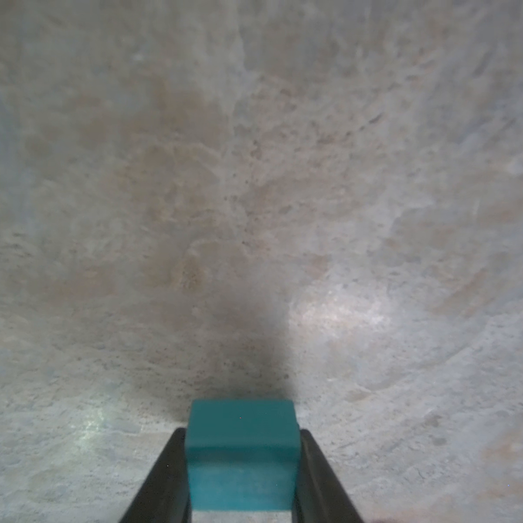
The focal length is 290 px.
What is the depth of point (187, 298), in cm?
7.9
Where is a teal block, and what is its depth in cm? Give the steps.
Location: (244, 434)
Opposite edges: (185, 455), (300, 455)
Size in the image = 300 - 185 = 115 px
Real size ≈ 3.0 cm
Distance = focal length × real size / size in the image = 290 × 3.0 / 115 = 7.6 cm
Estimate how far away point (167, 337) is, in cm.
8.4
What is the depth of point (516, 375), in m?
0.099
